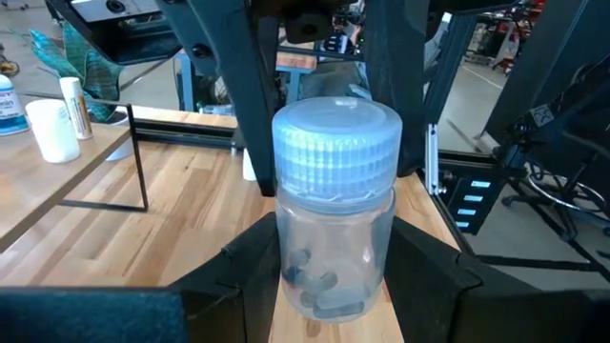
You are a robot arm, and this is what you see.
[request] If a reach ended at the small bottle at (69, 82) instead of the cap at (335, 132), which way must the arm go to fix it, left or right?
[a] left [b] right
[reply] [b] right
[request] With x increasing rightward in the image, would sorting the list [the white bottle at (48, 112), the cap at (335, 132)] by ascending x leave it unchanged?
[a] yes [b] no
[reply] [a] yes
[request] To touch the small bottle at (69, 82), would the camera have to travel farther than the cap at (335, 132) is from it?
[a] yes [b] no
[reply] [a] yes
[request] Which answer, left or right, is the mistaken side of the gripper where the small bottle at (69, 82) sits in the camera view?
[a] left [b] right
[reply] [b] right
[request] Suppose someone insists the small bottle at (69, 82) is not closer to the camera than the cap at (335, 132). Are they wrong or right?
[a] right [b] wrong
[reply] [a] right
